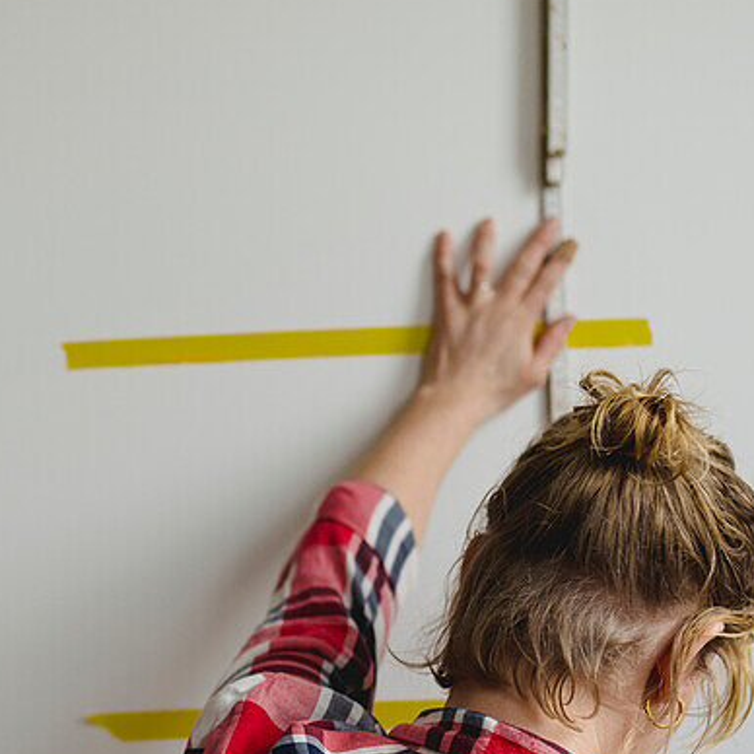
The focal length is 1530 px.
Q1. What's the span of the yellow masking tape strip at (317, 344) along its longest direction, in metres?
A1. about 0.5 metres

